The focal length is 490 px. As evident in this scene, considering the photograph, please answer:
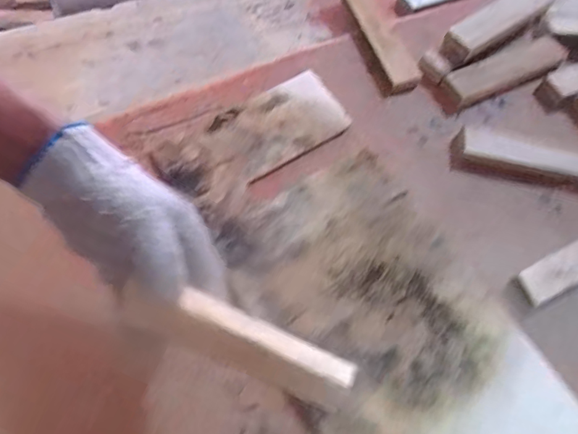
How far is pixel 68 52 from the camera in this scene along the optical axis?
0.55 meters

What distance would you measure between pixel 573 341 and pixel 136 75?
1.679 feet

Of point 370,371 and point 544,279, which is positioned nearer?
point 370,371

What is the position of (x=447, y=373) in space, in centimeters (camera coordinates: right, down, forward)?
(13.4, 13.2, 41.9)

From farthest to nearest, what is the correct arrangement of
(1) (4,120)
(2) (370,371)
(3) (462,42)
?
(3) (462,42), (2) (370,371), (1) (4,120)

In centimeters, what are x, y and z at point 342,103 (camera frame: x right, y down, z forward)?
(5.7, -12.1, 52.8)

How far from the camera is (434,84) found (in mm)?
551

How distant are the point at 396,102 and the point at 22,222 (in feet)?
1.30

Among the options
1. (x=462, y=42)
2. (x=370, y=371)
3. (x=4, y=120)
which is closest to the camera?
(x=4, y=120)

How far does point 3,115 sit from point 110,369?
21.6 cm

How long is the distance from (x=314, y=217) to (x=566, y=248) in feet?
0.80

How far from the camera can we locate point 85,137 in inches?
13.03

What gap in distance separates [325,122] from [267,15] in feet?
0.60

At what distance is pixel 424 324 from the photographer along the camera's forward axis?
0.43m

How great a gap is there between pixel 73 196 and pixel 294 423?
243 millimetres

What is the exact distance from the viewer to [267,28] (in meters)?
0.59

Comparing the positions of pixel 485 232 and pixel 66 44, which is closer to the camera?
pixel 485 232

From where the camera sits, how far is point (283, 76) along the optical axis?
0.54 m

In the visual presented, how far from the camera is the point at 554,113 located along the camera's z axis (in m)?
0.56

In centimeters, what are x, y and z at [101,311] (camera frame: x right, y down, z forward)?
(-16.4, 8.3, 43.2)

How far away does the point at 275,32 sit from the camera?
1.939ft

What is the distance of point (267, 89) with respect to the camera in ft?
1.74

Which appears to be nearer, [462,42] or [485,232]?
[485,232]
